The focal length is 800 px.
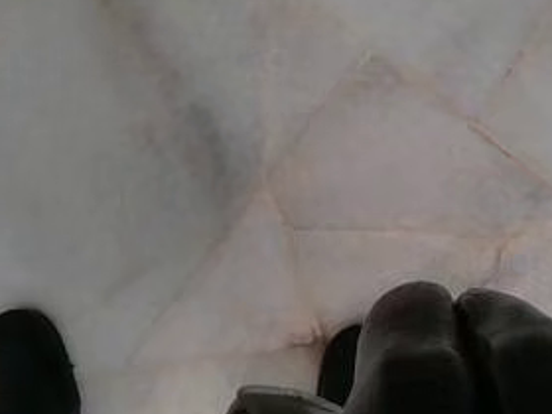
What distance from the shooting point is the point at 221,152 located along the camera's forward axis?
0.69 meters

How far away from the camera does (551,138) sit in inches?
24.66

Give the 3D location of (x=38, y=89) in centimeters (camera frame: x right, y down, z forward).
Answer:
(-20.6, -10.1, 73.8)

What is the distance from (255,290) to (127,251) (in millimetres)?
118

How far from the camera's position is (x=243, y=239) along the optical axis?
676mm

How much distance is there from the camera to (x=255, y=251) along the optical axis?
26.46 inches

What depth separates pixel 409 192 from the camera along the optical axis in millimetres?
648

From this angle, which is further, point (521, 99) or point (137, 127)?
point (137, 127)

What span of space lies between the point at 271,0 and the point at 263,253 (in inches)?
8.48

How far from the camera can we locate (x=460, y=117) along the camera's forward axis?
64.6cm

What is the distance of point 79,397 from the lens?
0.69 metres

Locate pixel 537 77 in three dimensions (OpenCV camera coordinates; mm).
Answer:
(213, -105, 635)

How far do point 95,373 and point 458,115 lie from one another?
1.233 ft

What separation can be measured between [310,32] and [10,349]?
0.37m

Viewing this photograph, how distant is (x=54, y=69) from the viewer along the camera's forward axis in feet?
2.42

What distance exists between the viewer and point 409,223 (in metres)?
0.64

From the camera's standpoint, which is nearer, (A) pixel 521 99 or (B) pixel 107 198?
(A) pixel 521 99

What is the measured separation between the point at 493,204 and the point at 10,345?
0.42 m

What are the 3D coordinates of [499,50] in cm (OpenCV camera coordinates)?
(18.4, -12.8, 64.5)

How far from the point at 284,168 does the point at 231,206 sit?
5.5 cm
